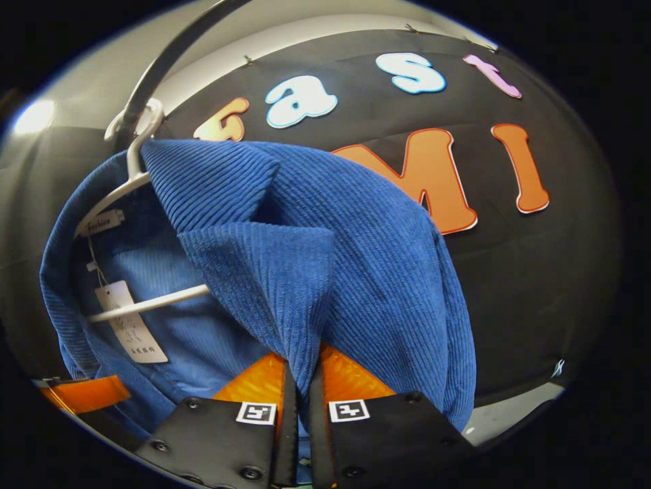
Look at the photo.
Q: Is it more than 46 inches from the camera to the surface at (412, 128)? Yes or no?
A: no
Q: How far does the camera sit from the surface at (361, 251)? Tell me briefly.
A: Depth: 5.0 inches.
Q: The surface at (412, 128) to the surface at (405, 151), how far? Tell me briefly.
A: About 3.5 inches.
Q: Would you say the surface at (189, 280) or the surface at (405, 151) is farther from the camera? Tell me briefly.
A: The surface at (405, 151) is the more distant one.
